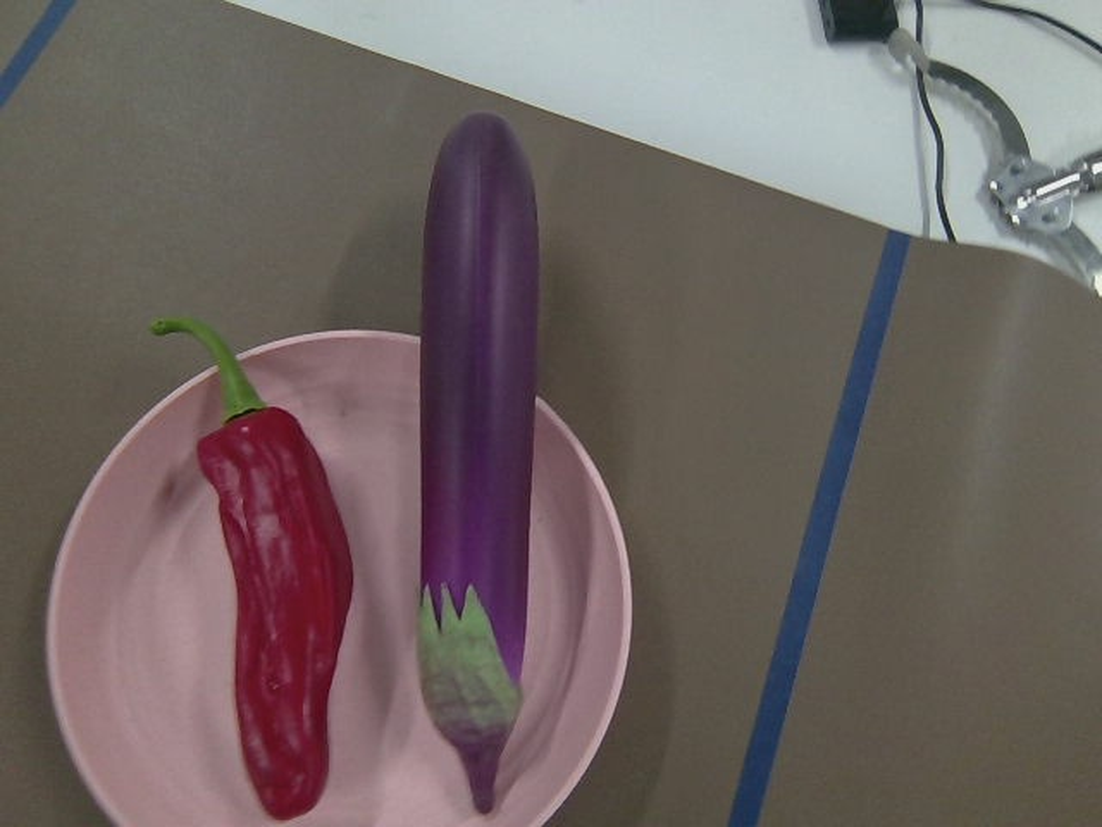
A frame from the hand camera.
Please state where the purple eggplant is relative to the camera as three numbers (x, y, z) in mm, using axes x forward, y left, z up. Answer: (263, 23, 42)
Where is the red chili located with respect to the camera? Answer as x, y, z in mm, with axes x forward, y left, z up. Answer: (269, 92, -31)
